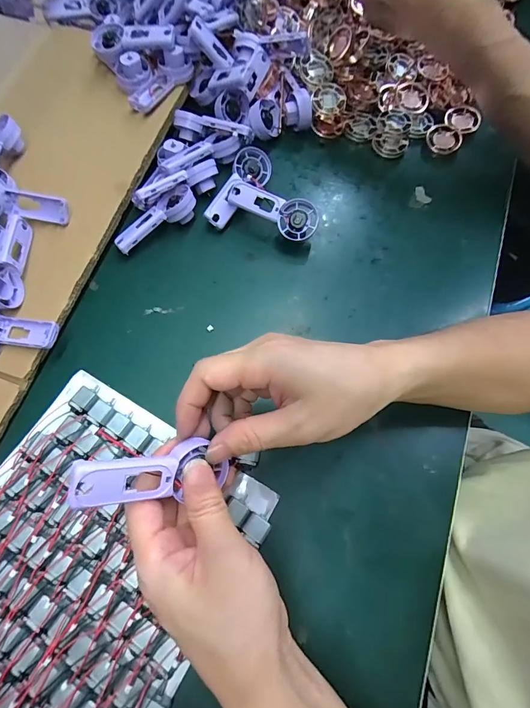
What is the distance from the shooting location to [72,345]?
33.6 cm

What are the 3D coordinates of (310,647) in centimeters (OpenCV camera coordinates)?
(3.2, 20.9, 26.1)

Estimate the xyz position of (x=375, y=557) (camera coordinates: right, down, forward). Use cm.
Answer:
(8.5, 15.8, 28.6)

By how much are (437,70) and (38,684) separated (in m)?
0.693

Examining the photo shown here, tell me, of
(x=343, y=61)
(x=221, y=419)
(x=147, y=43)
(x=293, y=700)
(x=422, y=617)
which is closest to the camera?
(x=293, y=700)

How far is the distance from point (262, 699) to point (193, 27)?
55.5cm

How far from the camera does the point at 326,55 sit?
44.0 cm

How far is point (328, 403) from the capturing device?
21.3 cm

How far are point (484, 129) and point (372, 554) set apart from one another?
18.33 inches

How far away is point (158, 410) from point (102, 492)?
135 millimetres

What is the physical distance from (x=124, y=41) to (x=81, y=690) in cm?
58.4

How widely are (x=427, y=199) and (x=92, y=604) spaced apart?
48.5cm

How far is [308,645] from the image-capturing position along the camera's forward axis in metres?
0.262

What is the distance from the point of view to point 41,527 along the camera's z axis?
0.876ft

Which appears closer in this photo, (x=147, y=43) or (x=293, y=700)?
(x=293, y=700)

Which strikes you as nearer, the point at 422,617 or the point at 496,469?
the point at 422,617

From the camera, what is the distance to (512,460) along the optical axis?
1.169 feet

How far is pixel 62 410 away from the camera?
0.989 ft

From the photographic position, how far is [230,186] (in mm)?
381

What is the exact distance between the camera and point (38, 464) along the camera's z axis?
0.283 m

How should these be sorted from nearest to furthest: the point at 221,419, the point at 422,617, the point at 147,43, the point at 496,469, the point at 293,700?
the point at 293,700 → the point at 221,419 → the point at 422,617 → the point at 496,469 → the point at 147,43

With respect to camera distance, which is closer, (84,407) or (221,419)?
(221,419)

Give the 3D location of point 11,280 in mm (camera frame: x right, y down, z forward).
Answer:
(-232, -67, 325)
